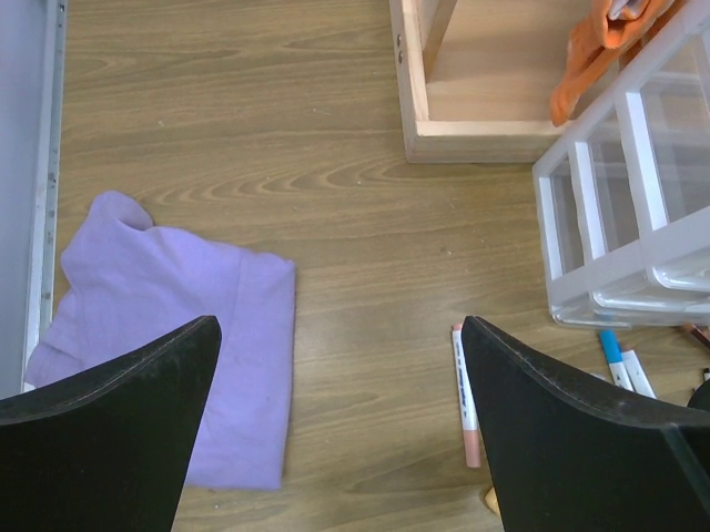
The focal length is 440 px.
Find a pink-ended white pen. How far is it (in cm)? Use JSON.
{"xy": [469, 431], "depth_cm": 37.3}
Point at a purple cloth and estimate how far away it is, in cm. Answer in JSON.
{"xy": [141, 277], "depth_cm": 35.3}
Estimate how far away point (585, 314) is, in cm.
38.4
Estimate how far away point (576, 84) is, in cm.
34.3
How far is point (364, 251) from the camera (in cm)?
41.8
